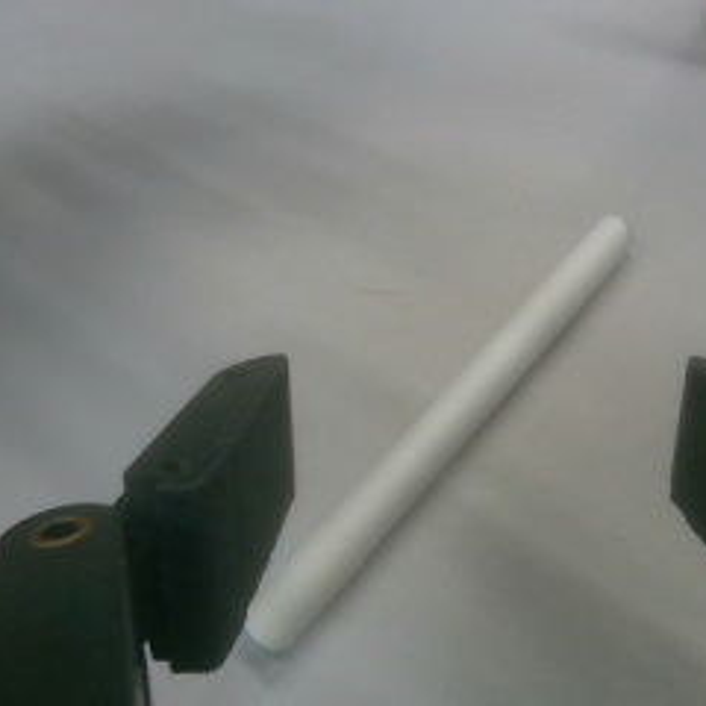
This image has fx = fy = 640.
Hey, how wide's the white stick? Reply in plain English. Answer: About 0.4 inches across.
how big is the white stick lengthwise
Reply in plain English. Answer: around 5.5 inches
